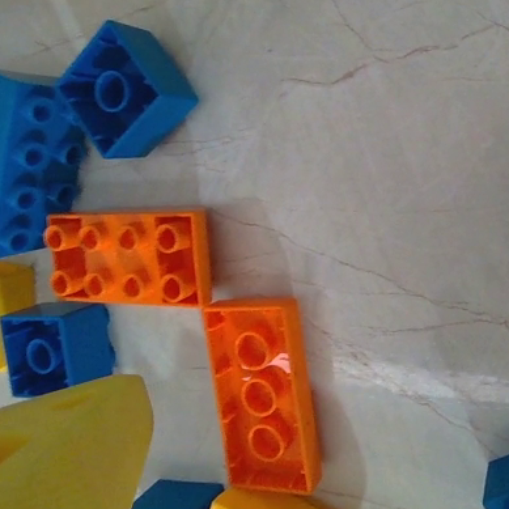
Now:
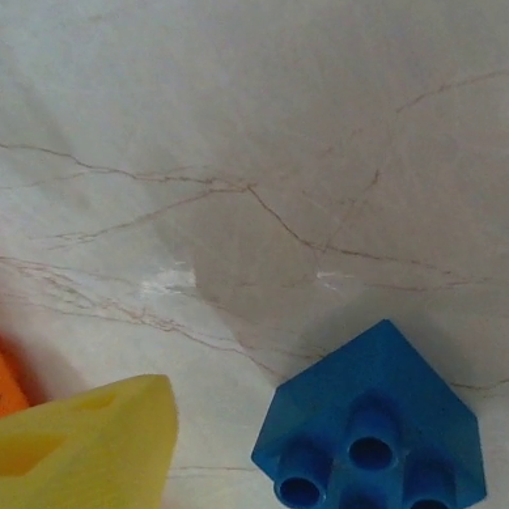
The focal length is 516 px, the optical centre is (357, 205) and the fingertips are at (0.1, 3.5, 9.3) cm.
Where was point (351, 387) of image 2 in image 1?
out of view
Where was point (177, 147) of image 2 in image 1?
[465, 289]
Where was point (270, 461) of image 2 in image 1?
[497, 508]
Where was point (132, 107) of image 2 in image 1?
[443, 261]
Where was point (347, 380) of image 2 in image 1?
out of view
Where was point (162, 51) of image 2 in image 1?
[472, 234]
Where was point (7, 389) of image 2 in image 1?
[311, 419]
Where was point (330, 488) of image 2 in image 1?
out of view
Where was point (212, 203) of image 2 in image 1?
[478, 327]
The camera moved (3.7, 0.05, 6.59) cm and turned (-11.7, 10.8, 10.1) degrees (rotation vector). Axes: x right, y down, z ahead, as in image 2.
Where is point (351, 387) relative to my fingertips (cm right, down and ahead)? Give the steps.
In image 1: out of view, so can't triangulate
Depth by eye ≈ 9.0 cm
Right of the camera = (x - centre x) * depth / focal length = (351 - 357) * 9.0 / 516 = -0.1 cm
Down from the camera = (y - centre y) * depth / focal length = (387 - 205) * 9.0 / 516 = 3.2 cm
Offset = (right, down, depth) - fingertips = (-0.1, 3.2, 9.0) - (0.1, 3.5, 9.3) = (-0.2, -0.3, -0.3) cm
Between the fingers? yes
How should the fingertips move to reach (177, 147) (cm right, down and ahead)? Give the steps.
In image 1: (465, 289)
Lens distortion: small
Corrected for the turn = (465, 289) rotated by (11.7, -10.8, -10.1) degrees = (369, 171)
Shift in x = 369 - 177 = 192 px
Pixels from centre = 369 - 357 = 12 px
Depth = (focal length * move right - pixels from centre * move ahead) / shift = (516 * 3.7 - 12 * 6.59) / 192 = (1909.2 - 79.08) / 192 = 1830.12 / 192 = 9.5 cm
Right of the camera = (x - centre x) * depth / focal length = (177 - 357) * 9.5 / 516 = -3.3 cm
Down from the camera = (y - centre y) * depth / focal length = (147 - 205) * 9.5 / 516 = -1.1 cm
Offset = (right, down, depth) - fingertips = (-3.3, -1.1, 9.5) - (0.1, 3.5, 9.3) = (-3.4, -4.6, 0.2) cm
Between the fingers? no
